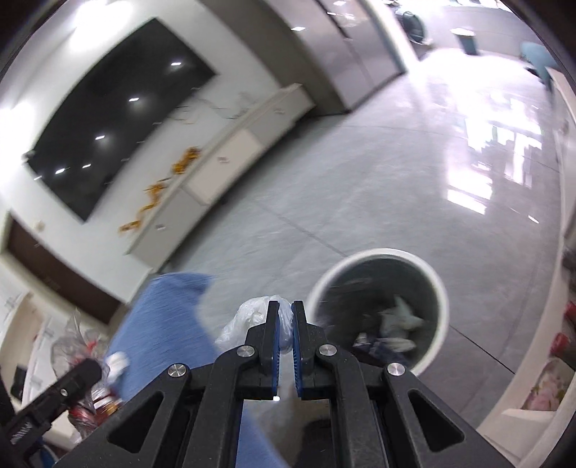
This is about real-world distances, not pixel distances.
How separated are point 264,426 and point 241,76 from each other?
7.246 feet

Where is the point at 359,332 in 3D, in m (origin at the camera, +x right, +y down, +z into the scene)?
(0.172, 0.189, 0.466)

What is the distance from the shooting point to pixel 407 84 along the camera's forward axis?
1.24m

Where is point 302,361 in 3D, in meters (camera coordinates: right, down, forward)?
(0.007, 0.044, 0.080)

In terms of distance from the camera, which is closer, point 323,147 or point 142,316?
point 142,316

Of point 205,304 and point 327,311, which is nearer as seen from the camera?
point 327,311

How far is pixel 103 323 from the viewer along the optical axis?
6.918ft

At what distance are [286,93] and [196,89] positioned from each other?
70.3 cm

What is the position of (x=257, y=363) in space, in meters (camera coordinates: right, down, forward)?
(-0.011, 0.046, 0.082)

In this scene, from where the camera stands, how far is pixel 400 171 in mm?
821

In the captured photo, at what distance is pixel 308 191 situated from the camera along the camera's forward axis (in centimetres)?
112.1

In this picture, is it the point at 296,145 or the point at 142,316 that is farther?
the point at 296,145

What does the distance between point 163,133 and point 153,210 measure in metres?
0.60

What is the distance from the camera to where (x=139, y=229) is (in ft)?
4.50

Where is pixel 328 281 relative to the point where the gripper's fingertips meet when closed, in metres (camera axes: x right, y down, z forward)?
(0.083, 0.022, 0.283)

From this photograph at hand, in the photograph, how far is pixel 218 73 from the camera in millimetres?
1257

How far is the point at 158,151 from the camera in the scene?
1357 mm

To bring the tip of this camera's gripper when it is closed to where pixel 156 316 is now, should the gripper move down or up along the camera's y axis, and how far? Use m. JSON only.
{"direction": "down", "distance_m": 0.070}

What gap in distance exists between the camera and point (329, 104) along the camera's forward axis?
142.6cm

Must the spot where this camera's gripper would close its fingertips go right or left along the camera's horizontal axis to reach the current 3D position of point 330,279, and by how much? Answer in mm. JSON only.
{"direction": "right", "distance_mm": 86}

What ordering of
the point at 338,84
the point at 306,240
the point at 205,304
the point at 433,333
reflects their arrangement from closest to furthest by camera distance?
1. the point at 433,333
2. the point at 306,240
3. the point at 205,304
4. the point at 338,84

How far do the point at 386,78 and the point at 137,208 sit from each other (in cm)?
237.9

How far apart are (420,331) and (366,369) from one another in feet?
1.34

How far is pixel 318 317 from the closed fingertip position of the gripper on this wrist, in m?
0.29

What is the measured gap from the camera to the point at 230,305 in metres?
0.96

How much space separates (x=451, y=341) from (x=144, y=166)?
1.96 m

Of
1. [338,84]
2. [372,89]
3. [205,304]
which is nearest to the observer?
[205,304]
